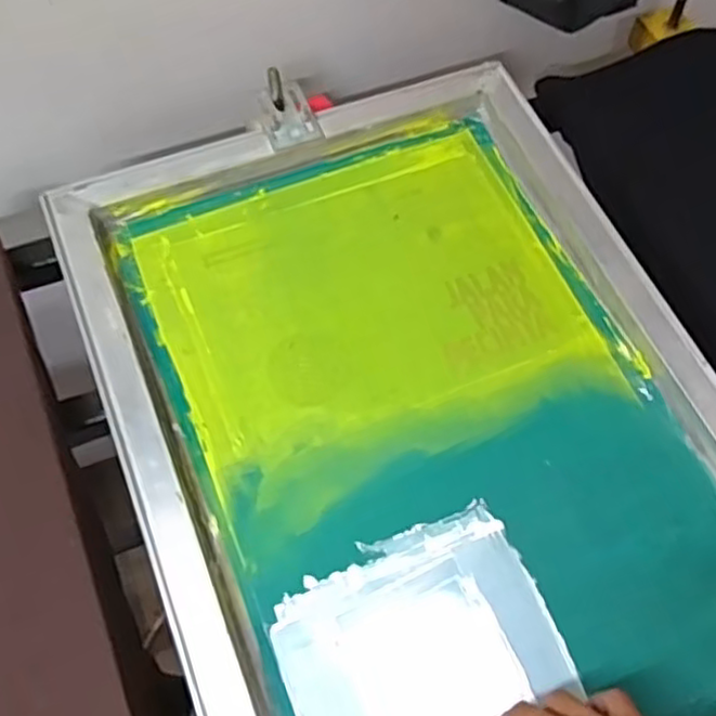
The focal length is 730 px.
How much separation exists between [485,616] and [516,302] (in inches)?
11.02

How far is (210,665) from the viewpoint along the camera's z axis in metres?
0.500

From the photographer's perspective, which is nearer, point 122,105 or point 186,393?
point 186,393

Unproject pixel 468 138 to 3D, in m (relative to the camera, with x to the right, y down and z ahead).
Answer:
(0.116, -0.223, 0.755)

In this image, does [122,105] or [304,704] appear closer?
[304,704]

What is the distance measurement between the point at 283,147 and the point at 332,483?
34.0 centimetres

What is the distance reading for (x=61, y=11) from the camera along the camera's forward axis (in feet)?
2.419

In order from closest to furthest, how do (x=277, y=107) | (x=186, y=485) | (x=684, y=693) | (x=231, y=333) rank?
(x=684, y=693), (x=186, y=485), (x=231, y=333), (x=277, y=107)

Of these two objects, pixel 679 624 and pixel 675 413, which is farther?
pixel 675 413

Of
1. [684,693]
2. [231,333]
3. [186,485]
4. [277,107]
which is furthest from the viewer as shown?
[277,107]

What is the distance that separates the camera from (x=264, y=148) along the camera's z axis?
0.727m

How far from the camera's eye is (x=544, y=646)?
51.5 cm

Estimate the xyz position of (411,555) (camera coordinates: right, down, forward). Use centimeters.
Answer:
(4.2, 15.2, 55.4)

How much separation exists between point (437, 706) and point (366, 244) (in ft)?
1.325

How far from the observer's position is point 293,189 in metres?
0.728

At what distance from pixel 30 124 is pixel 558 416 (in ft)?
2.007

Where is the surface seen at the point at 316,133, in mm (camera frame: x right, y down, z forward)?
(-37, -218, 740)

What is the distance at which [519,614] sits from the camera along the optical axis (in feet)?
1.729

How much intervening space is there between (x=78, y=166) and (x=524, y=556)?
0.624 metres

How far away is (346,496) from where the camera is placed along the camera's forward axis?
22.73 inches

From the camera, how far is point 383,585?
0.544m

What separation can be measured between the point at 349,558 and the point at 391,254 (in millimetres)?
286

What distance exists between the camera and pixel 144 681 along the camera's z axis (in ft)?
1.766
